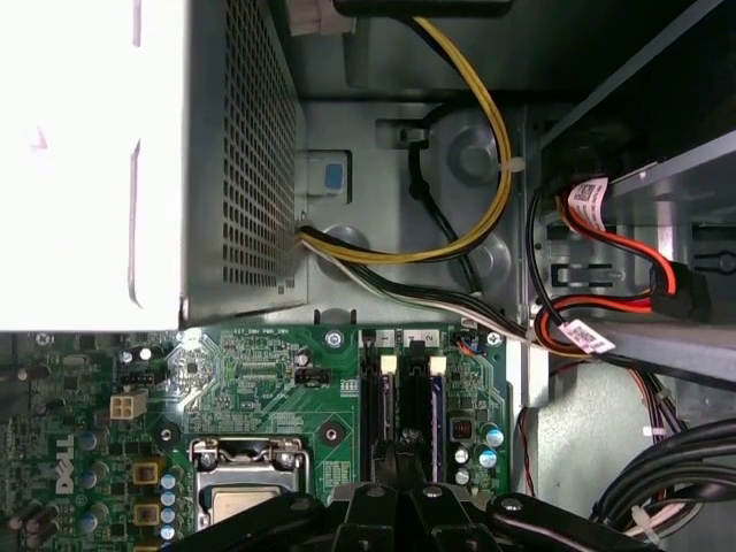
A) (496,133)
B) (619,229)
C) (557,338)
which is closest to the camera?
(496,133)

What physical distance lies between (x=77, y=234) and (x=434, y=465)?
0.545 feet

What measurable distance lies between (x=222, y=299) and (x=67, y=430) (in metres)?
0.176

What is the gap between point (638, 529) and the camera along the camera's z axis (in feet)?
0.505

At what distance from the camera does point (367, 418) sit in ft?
0.670

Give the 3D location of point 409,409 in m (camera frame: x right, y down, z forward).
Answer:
(0.018, 0.056, 0.198)

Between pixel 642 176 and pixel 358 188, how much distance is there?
123 mm

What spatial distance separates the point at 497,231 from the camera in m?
0.222

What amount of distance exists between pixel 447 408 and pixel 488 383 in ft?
0.072

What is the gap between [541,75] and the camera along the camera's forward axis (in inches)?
7.45

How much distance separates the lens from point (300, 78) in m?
0.198

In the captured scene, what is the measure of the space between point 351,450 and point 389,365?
0.048m

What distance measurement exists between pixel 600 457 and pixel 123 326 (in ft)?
0.771

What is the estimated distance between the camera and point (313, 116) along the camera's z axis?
0.733 feet

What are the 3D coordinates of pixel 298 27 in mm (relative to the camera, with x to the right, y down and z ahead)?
(-21, -77, 137)

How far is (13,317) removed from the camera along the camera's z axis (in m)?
0.067

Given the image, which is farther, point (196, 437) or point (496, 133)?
point (196, 437)

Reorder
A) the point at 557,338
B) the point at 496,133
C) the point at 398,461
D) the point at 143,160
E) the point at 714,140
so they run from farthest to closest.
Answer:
1. the point at 557,338
2. the point at 496,133
3. the point at 398,461
4. the point at 714,140
5. the point at 143,160

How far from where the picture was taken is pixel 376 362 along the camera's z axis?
205 mm

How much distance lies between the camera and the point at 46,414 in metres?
0.206

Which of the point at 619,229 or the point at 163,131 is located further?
the point at 619,229

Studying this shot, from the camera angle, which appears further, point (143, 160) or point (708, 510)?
point (708, 510)

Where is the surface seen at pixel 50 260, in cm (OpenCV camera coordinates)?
(-4.7, -0.3, 6.7)
